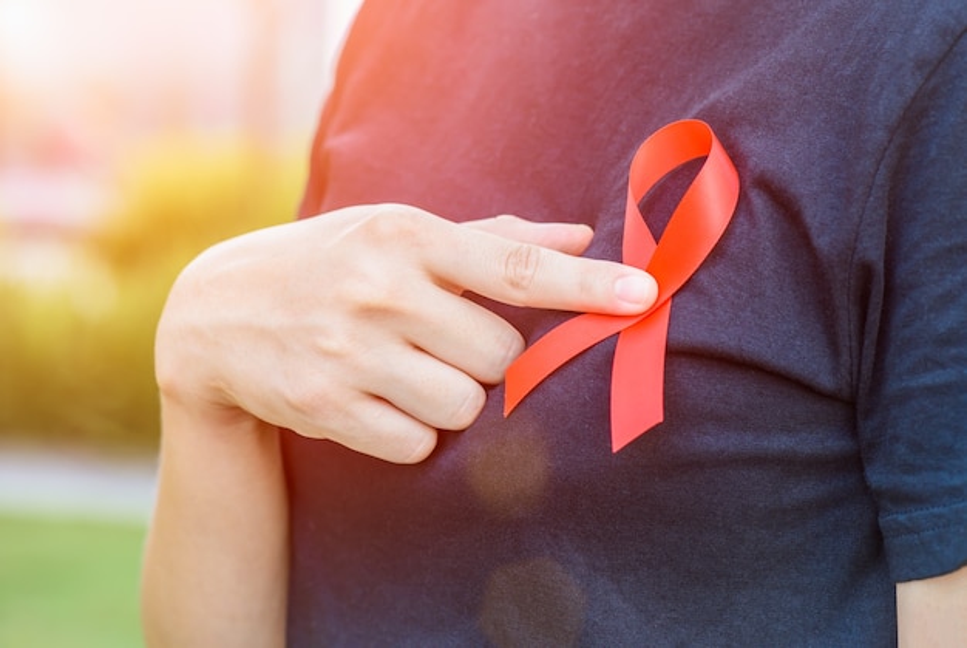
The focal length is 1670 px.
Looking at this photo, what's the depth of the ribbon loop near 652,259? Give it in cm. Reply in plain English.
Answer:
The picture puts the ribbon loop near 652,259 at a depth of 56 cm.
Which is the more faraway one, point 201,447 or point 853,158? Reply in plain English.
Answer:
When point 201,447 and point 853,158 are compared by camera distance, the farther is point 201,447.
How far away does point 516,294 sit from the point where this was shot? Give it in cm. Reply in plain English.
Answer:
The camera's distance to point 516,294 comes out to 58 cm.
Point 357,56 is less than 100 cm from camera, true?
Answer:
yes
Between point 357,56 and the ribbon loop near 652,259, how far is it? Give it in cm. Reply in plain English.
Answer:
The ribbon loop near 652,259 and point 357,56 are 20 cm apart.
